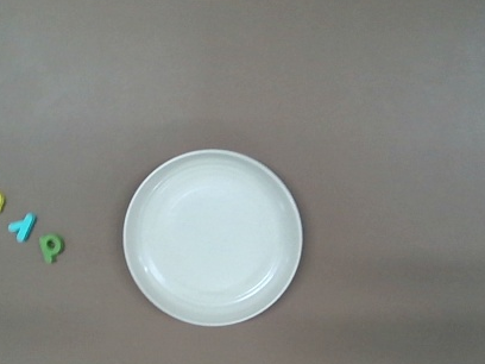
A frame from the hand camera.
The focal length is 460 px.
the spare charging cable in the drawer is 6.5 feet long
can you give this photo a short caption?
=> pale plate and colorful letters on a brown surface
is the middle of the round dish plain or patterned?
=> plain, no pattern
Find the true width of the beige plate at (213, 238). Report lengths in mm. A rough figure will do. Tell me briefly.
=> Around 200mm, I'd say.
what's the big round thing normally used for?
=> serving food
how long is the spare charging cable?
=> 6.5 feet
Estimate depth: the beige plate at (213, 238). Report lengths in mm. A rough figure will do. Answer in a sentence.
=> The camera is 532mm from the beige plate at (213, 238).
